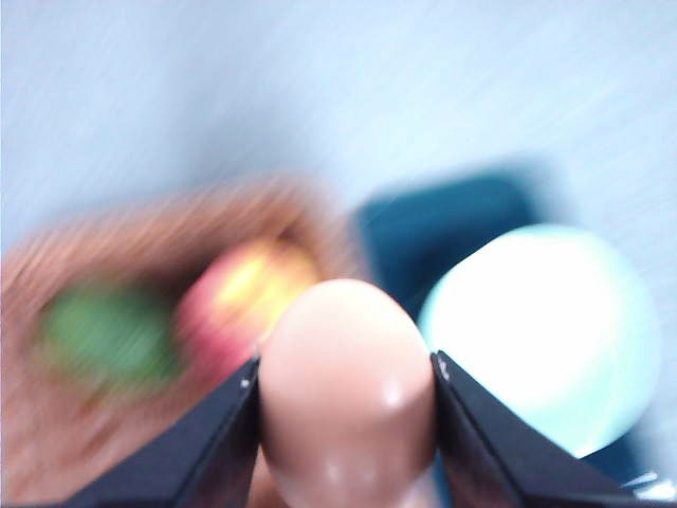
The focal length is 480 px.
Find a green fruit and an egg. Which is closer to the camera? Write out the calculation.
Green fruit: pixel (107, 332), depth: about 27.7 cm
Egg: pixel (346, 385), depth: about 10.0 cm
Comparison: 10.0 < 27.7
Closer: egg
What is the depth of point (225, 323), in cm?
27.3
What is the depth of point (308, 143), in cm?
40.8
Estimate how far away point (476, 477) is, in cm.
9.3
